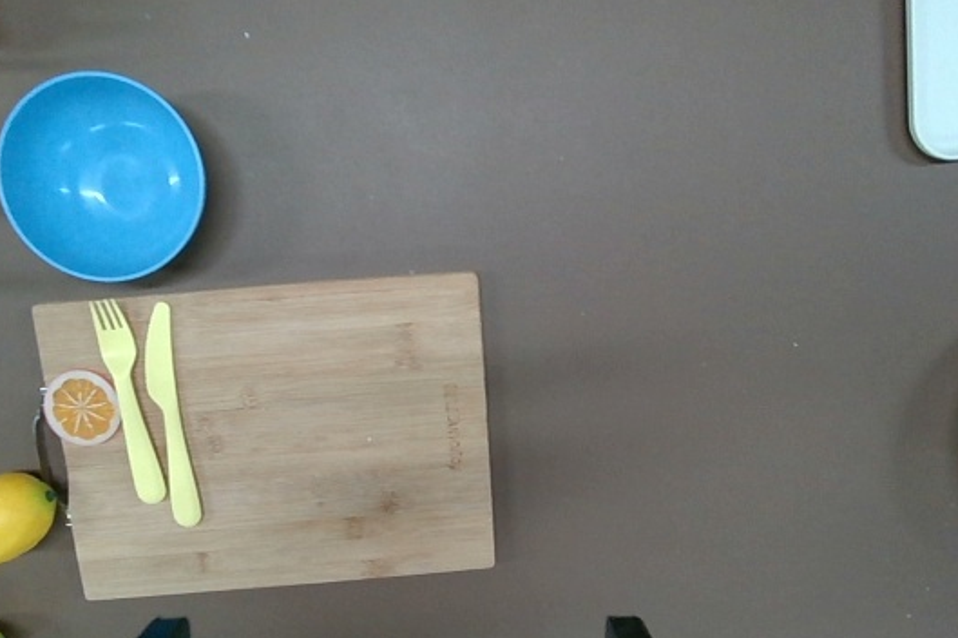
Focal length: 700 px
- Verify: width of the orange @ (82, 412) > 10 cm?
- no
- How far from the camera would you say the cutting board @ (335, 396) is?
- Its depth is about 53.5 cm.
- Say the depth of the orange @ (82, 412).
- The camera is 52.5 cm from the orange @ (82, 412).
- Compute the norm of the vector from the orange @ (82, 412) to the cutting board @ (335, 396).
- Close to 19.0 cm.
